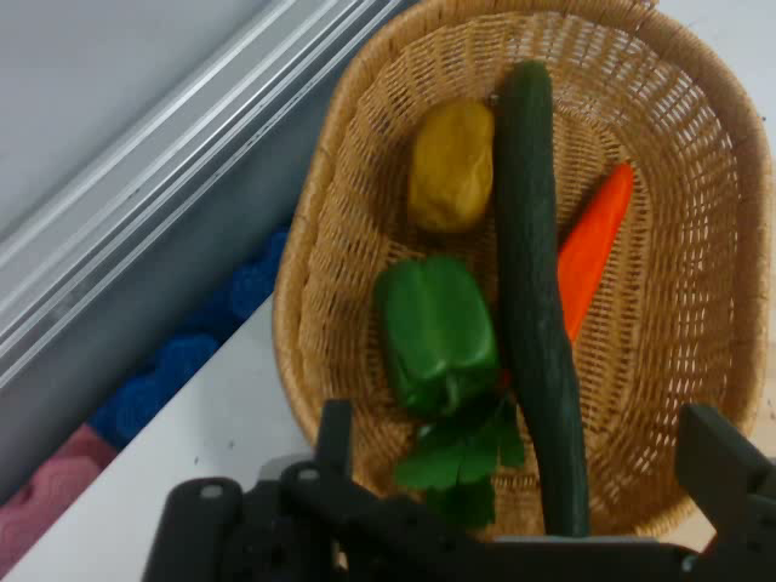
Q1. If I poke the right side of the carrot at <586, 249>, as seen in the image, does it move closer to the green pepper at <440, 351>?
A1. Yes

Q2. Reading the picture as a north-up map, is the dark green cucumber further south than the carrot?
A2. Yes

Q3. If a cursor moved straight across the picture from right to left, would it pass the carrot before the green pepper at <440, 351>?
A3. Yes

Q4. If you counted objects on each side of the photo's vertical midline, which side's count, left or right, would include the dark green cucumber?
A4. Right

